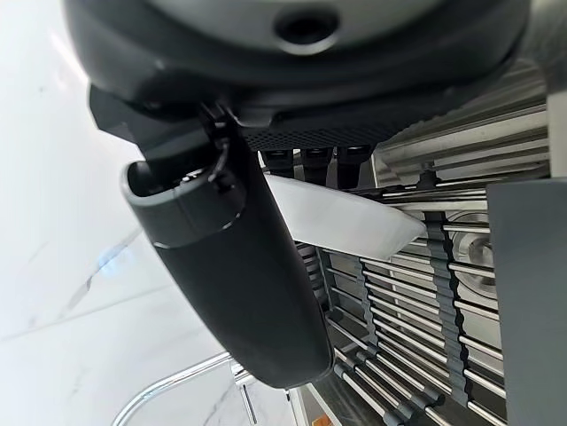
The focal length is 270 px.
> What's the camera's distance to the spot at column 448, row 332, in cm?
21.2 centimeters
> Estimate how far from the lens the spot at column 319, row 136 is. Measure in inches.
3.1 inches
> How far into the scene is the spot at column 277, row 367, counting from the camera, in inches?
3.1 inches
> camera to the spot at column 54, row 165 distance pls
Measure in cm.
39.4 centimeters
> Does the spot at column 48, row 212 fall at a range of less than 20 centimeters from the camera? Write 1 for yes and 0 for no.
0
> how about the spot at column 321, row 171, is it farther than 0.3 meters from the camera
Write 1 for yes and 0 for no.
0
